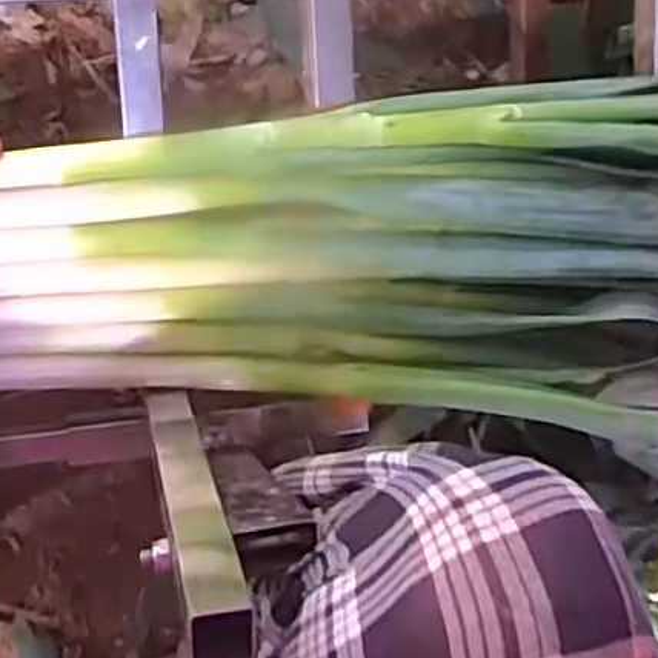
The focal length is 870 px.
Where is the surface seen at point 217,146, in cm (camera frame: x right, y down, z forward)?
(-6.5, -10.7, 49.5)

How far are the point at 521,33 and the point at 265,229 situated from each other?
1.160 feet

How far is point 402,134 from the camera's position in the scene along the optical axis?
506 millimetres

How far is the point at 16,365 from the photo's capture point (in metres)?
0.530

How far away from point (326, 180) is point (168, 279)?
112 mm

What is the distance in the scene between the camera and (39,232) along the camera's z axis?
1.621ft

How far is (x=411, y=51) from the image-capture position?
2.426ft

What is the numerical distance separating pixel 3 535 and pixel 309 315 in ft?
1.249

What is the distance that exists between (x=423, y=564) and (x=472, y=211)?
239 mm

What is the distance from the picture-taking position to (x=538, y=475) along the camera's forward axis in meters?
0.365

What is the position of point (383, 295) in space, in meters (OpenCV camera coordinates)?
(0.031, -0.023, 0.540)

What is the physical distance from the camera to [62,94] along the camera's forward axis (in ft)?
2.220

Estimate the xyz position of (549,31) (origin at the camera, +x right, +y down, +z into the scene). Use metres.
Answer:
(0.183, -0.251, 0.730)

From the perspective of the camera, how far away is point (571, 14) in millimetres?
719

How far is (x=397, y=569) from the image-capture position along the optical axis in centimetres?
35.4

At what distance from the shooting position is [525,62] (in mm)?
742

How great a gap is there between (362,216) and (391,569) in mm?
226
